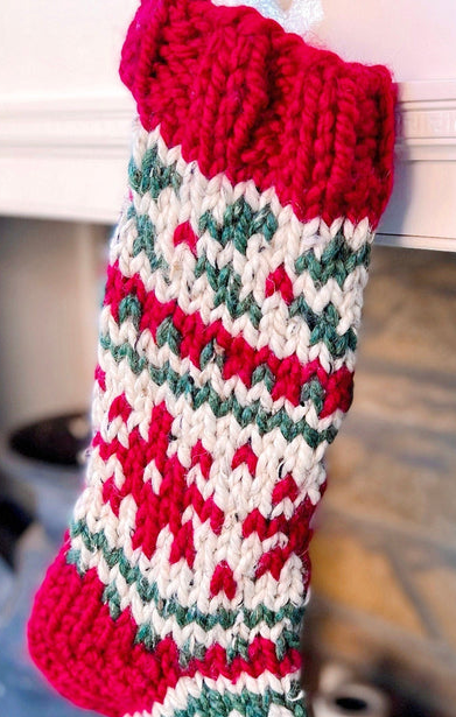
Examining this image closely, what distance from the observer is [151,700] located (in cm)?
59

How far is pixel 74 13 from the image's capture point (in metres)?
0.64

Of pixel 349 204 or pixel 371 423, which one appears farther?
pixel 371 423

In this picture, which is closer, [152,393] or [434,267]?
[152,393]

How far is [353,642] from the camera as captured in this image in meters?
1.08

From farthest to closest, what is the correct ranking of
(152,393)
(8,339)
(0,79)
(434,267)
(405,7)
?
(8,339) → (434,267) → (0,79) → (152,393) → (405,7)

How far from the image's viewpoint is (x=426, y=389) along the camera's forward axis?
3.09 ft

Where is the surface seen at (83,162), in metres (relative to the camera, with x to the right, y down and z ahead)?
(-0.12, -0.16, 0.69)

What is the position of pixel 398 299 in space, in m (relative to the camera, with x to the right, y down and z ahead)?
(0.19, -0.07, 0.95)

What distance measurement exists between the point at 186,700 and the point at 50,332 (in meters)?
0.88

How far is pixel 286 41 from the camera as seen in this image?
47 centimetres

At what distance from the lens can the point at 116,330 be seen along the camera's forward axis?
54 cm

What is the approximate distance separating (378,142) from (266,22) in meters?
0.09

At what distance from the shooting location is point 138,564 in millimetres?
563

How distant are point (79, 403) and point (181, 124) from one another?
3.21 feet

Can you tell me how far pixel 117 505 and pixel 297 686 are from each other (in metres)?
0.16

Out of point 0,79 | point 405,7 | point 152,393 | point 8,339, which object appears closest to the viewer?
point 405,7

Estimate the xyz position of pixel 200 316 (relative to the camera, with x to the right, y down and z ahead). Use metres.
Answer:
(-0.02, -0.03, 0.51)

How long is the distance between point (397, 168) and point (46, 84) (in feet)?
1.09

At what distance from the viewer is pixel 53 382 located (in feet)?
4.55

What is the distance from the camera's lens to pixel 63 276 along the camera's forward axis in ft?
4.48

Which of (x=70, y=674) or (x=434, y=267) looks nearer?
(x=70, y=674)

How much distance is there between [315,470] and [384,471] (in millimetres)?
516
